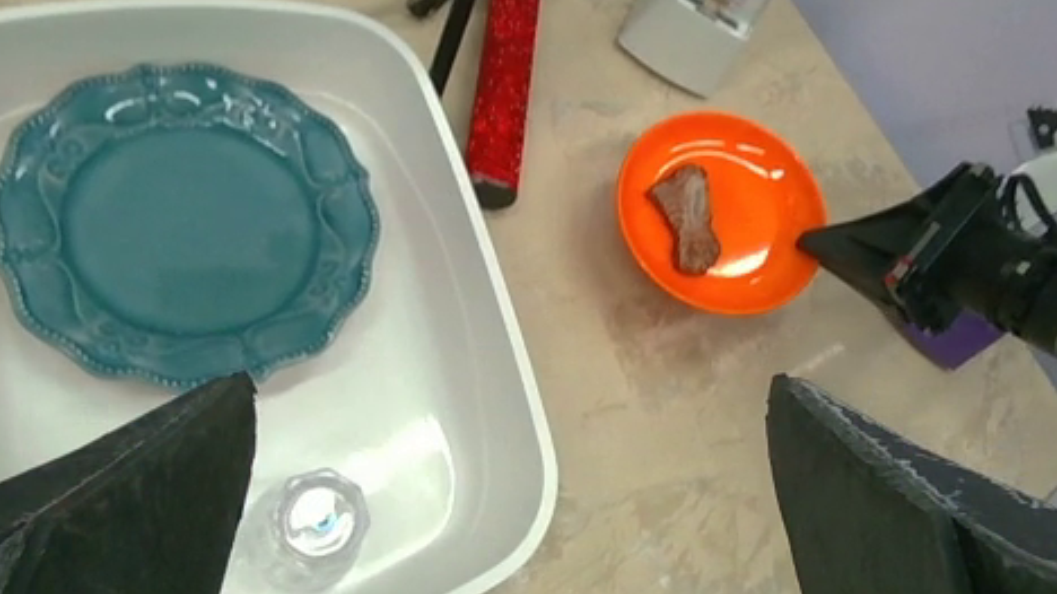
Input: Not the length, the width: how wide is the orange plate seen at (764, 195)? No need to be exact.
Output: 15cm
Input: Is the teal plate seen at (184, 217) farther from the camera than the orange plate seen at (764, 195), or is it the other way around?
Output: the orange plate
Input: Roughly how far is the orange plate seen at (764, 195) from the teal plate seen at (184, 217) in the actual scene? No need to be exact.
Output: 39cm
